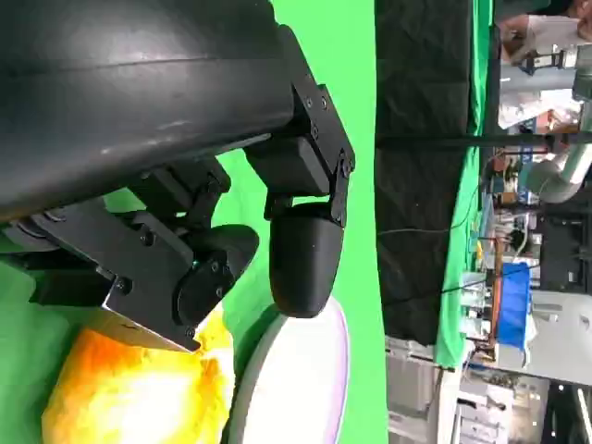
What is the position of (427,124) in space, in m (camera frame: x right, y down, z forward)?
(0.300, -0.235, 0.859)

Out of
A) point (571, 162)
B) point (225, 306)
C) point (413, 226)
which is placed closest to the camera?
point (225, 306)

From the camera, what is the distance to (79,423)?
13.1 cm

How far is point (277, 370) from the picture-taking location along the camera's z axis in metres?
0.31

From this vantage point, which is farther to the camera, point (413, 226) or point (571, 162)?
point (571, 162)

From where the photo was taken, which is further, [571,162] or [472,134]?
[571,162]

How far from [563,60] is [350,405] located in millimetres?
1395

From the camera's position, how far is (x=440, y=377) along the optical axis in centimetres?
115.9

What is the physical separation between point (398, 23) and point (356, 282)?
636mm

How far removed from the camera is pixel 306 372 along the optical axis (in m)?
0.36

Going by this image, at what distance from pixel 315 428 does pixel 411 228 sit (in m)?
0.69

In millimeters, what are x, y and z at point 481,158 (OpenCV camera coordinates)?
(516, -186, 1036)

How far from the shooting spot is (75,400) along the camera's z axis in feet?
0.44

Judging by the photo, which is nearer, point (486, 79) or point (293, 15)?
point (293, 15)

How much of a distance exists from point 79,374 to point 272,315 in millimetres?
175

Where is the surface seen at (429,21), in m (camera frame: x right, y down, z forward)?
(0.278, -0.438, 0.781)

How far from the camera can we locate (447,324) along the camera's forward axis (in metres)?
1.01

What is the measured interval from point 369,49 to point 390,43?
40.7 centimetres

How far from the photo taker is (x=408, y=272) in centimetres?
102.3

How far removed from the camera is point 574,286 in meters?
2.04

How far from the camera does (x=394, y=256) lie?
1.03m

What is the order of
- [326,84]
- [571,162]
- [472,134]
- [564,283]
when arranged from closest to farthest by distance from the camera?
1. [326,84]
2. [472,134]
3. [571,162]
4. [564,283]

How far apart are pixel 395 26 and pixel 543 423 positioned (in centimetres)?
535.7
